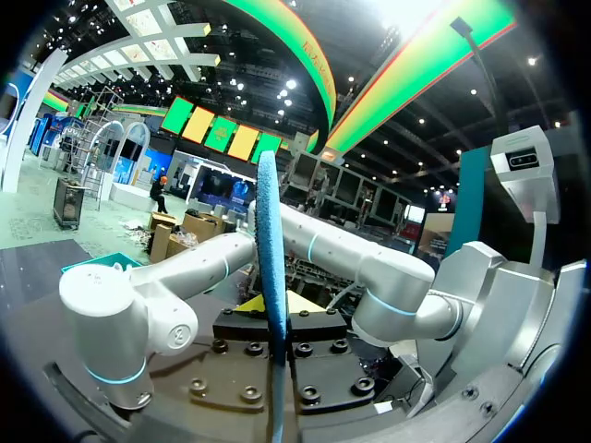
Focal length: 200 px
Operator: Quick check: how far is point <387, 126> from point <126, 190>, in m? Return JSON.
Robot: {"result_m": 7.79}
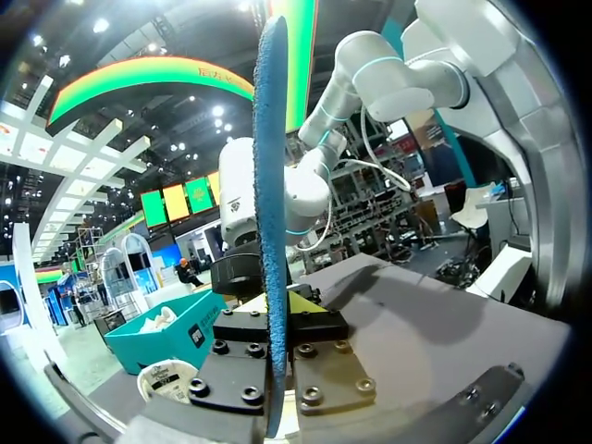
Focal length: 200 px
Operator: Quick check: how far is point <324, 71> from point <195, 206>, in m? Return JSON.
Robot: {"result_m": 6.37}
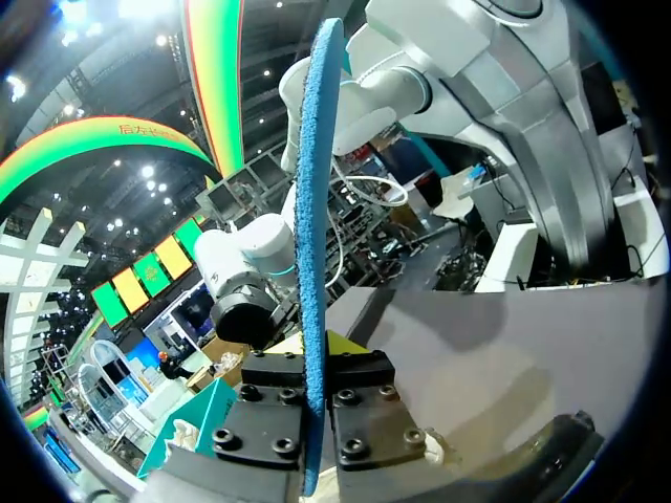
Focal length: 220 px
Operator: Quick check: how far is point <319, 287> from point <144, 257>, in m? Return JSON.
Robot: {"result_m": 7.71}
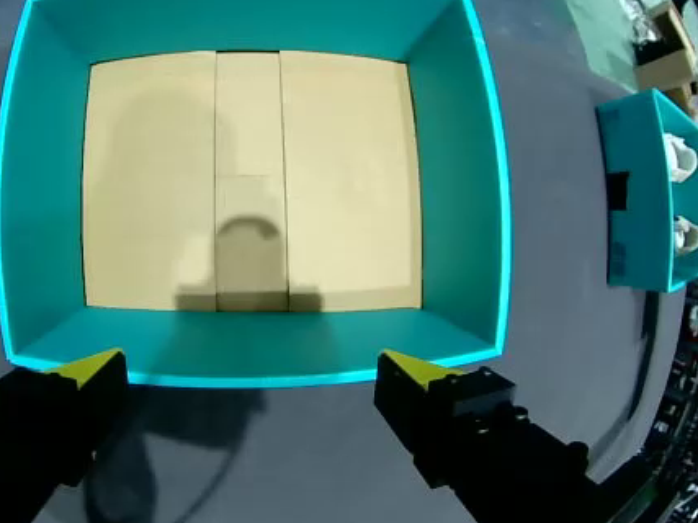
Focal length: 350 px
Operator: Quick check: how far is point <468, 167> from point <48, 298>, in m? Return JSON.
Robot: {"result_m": 0.37}
